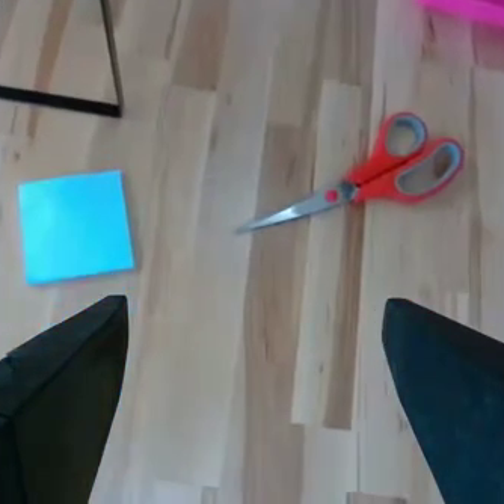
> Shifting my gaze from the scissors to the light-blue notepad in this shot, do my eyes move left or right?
Left.
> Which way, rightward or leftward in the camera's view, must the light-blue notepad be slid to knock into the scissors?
Rightward.
